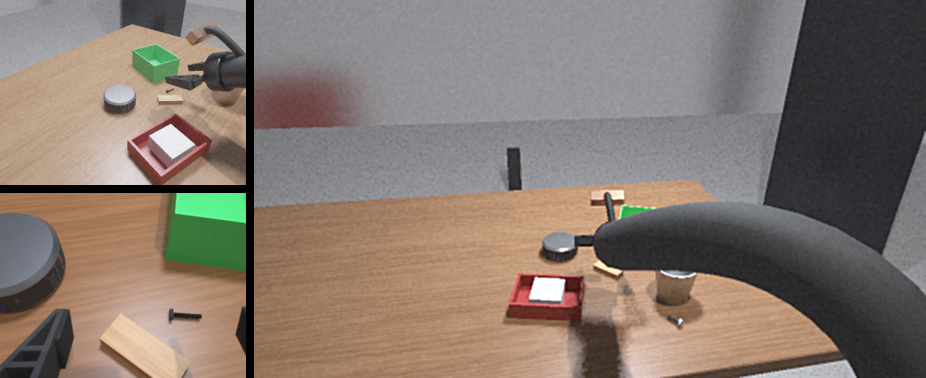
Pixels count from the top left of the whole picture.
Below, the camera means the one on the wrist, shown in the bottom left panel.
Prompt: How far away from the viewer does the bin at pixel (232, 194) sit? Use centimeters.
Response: About 29.0 centimeters.

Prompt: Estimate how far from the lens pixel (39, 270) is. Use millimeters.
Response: About 200 millimeters.

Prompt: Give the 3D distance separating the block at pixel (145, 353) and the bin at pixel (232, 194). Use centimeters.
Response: About 21.8 centimeters.

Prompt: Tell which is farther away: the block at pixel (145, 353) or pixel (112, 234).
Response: Pixel (112, 234).

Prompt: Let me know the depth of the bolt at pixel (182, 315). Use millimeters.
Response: About 210 millimeters.

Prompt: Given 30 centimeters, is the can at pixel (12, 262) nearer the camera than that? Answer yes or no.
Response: Yes.

